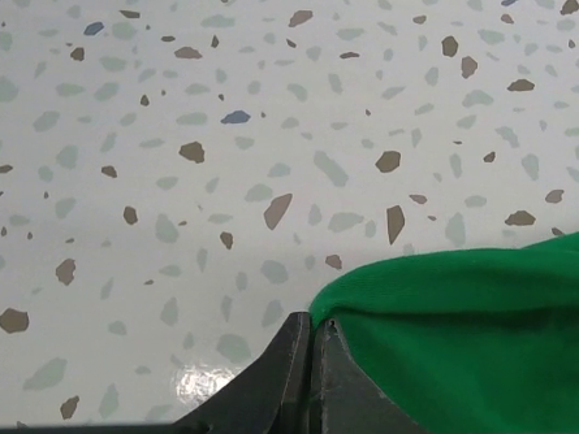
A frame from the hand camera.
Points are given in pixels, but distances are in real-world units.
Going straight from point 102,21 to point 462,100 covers 28 cm.
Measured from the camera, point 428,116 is 34 cm away.
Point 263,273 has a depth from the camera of 30 cm.
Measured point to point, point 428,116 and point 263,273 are 16 cm apart.
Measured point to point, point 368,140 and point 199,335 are 16 cm apart.
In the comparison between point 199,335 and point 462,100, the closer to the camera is point 199,335.
